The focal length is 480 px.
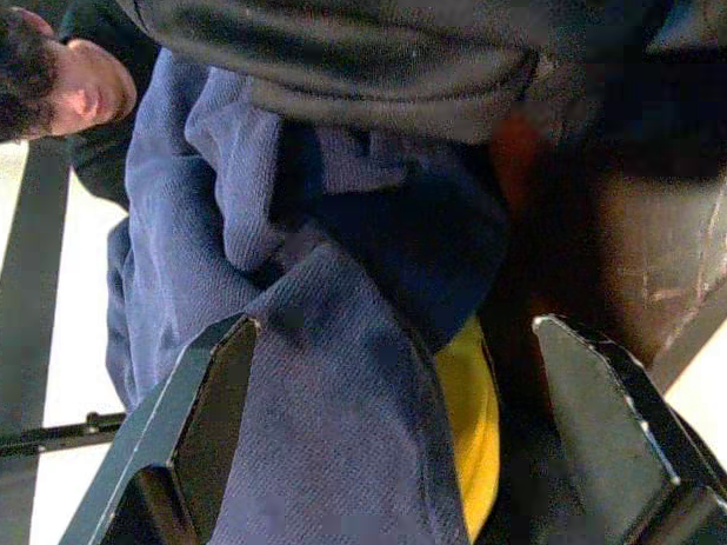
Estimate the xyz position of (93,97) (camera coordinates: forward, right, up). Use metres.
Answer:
(0.812, -0.460, 0.299)

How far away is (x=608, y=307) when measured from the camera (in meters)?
0.17

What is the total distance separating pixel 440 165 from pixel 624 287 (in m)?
0.08

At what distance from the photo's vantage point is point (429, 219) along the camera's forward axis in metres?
0.17

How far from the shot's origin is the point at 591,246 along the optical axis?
0.17m

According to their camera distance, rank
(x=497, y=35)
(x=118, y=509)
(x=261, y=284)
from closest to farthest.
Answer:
1. (x=118, y=509)
2. (x=497, y=35)
3. (x=261, y=284)

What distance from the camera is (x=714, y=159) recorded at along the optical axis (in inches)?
5.33

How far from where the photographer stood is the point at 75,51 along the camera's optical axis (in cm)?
79.3

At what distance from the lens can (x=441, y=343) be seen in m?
0.15

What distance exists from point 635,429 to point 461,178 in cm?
11.6

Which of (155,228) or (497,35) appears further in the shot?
(155,228)

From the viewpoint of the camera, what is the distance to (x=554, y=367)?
10.2cm

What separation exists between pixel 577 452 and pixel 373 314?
0.207 ft

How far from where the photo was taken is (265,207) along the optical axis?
0.14 meters

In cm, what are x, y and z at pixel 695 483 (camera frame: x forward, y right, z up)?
(6.3, 4.4, -2.8)

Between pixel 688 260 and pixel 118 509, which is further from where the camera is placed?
pixel 688 260

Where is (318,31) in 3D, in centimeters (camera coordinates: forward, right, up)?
(11.4, -1.1, 5.8)

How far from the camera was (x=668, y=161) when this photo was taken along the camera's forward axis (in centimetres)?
14.6

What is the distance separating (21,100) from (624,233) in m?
0.88

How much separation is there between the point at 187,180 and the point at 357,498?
130mm

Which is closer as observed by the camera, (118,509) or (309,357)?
(118,509)

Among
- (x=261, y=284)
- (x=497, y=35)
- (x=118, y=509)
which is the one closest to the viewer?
(x=118, y=509)

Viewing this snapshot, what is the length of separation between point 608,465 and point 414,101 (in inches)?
3.62
